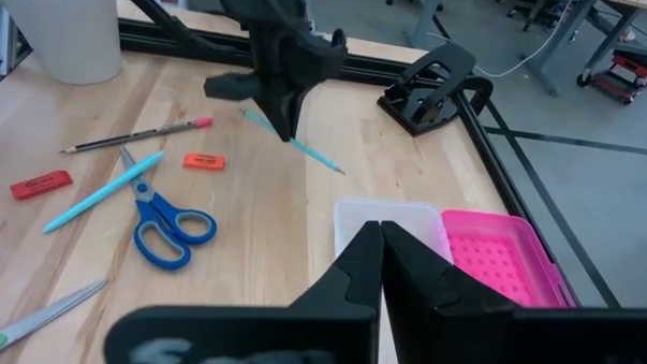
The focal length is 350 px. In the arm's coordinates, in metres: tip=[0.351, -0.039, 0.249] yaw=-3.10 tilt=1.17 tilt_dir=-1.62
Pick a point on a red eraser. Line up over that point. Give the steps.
Red eraser: at (29, 188)
Where the gripper would land: below the picture
Gap right in the picture ≈ -0.305 m
Gap up in the picture ≈ 0.185 m
Picture right, in the arm's axes = (cos(yaw), sin(yaw)) = (cos(-3.10), sin(-3.10)) = (-0.999, -0.042)
Picture up, in the arm's axes = (-sin(yaw), cos(yaw)) = (0.042, -0.999)
Move = gap right × picture right + gap up × picture up = -0.305 × (-0.999, -0.042) + 0.185 × (0.042, -0.999) = (0.312, -0.172) m
Goal = tip + move = (0.351, -0.039) + (0.312, -0.172) = (0.663, -0.211) m
Distance to move = √(0.312² + (-0.172)²) = 0.356 m
Lined up already (within 0.02 m)? 0.356 ≥ 0.02, so no
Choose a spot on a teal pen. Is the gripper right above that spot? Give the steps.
Teal pen: at (148, 162)
Where the gripper would land: below the picture
Gap right in the picture ≈ -0.207 m
Gap up in the picture ≈ 0.244 m
Picture right, in the arm's axes = (cos(yaw), sin(yaw)) = (cos(-3.10), sin(-3.10)) = (-0.999, -0.042)
Picture up, in the arm's axes = (-sin(yaw), cos(yaw)) = (0.042, -0.999)
Move = gap right × picture right + gap up × picture up = -0.207 × (-0.999, -0.042) + 0.244 × (0.042, -0.999) = (0.217, -0.235) m
Goal = tip + move = (0.351, -0.039) + (0.217, -0.235) = (0.568, -0.274) m
Distance to move = √(0.217² + (-0.235)²) = 0.320 m
Lined up (within 0.02 m)? 0.320 ≥ 0.02, so no
